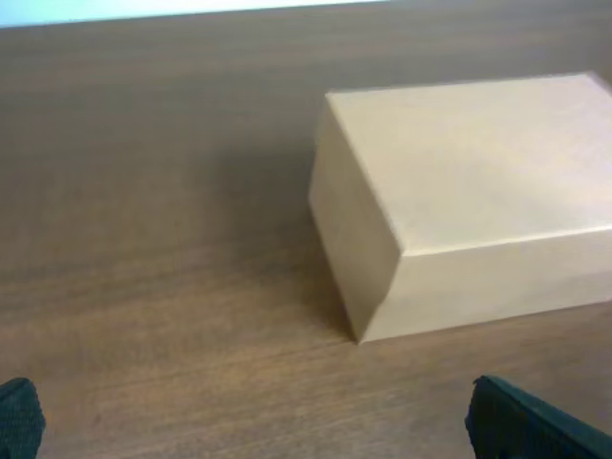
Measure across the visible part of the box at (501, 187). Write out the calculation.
True size ≈ 15.7 cm
Opposite edges: (485, 83), (521, 313)
Size in pixels = √((521 − 485)² + (313 − 83)²) = 233 px
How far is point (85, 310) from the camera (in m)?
0.29
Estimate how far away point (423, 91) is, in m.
0.29
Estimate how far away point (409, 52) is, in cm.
52.1
